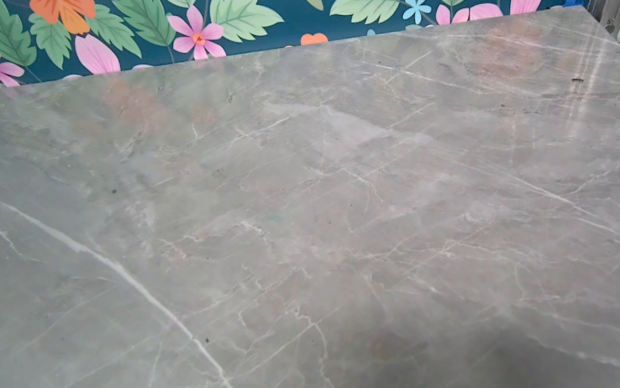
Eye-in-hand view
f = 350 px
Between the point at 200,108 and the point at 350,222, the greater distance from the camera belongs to the point at 200,108.
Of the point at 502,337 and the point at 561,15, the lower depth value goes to the point at 502,337.
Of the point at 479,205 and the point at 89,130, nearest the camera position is the point at 479,205.
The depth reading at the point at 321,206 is 9.7 inches.
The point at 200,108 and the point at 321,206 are 7.1 inches apart.
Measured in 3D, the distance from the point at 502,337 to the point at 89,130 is 15.3 inches.
